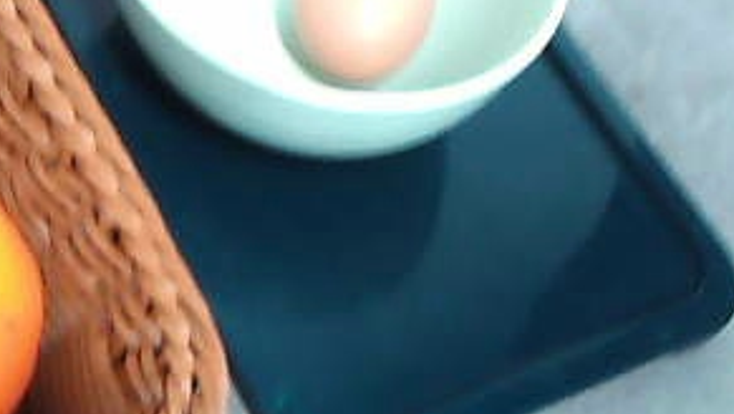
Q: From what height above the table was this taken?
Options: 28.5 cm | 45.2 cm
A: 28.5 cm
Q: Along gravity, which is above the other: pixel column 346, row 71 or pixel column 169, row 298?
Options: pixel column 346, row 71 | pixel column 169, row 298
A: pixel column 169, row 298
